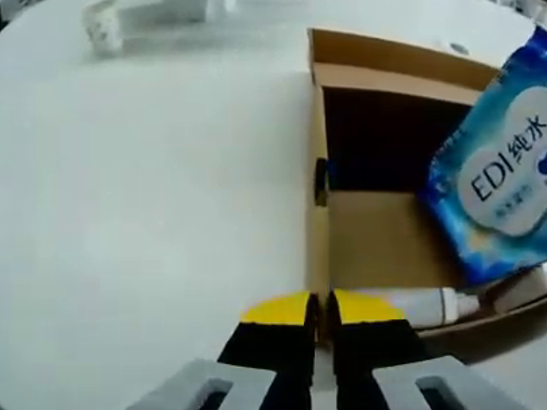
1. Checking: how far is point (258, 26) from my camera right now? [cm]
40.2
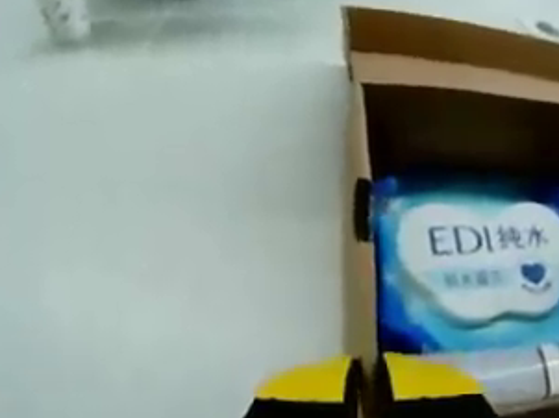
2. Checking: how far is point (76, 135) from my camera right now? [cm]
31.4
